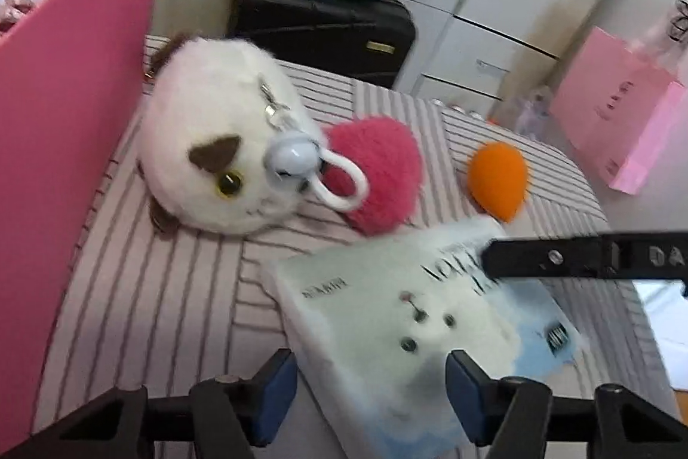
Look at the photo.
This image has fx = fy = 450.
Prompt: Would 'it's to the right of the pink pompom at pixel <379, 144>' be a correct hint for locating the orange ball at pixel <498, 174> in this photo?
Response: yes

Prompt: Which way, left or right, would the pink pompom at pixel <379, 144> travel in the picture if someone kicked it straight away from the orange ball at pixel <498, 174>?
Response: left

